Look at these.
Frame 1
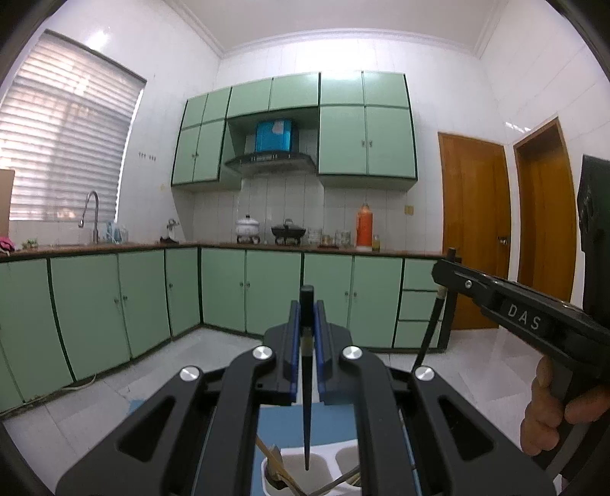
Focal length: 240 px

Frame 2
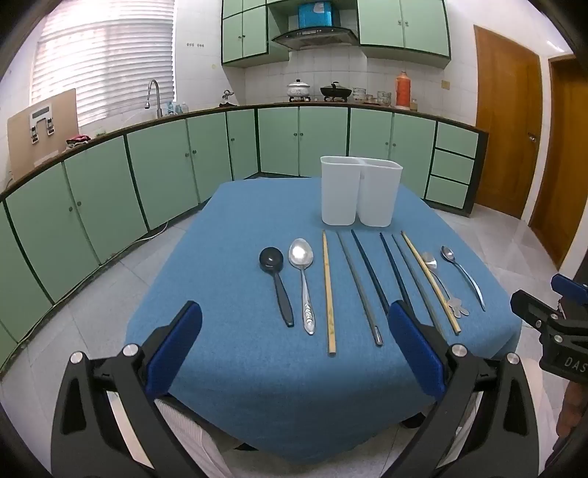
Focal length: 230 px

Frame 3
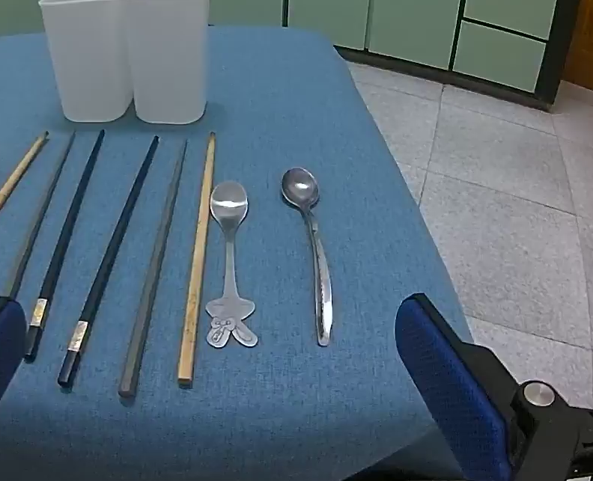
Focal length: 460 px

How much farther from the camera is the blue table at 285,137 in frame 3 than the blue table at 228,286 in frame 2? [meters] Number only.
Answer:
0.10
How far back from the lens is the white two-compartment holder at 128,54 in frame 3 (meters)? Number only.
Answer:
0.36
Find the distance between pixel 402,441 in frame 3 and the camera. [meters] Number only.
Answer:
0.23
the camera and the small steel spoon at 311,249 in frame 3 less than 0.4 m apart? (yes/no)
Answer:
yes
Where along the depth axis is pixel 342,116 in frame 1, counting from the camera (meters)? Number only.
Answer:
1.69
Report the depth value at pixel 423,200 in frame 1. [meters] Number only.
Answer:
2.00
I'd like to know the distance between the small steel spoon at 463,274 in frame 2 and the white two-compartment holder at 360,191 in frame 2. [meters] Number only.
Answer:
0.24
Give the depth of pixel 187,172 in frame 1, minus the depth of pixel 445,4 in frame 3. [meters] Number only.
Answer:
0.51
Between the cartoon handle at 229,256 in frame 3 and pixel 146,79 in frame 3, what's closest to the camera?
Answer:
cartoon handle at 229,256 in frame 3
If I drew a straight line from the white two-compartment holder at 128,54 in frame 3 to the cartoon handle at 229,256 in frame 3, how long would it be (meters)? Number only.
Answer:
0.21
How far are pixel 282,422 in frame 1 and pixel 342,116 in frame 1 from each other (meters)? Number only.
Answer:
1.97
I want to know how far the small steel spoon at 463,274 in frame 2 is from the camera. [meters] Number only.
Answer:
0.30
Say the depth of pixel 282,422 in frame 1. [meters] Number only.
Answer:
0.37
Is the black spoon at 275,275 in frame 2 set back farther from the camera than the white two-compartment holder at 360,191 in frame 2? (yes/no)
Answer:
no
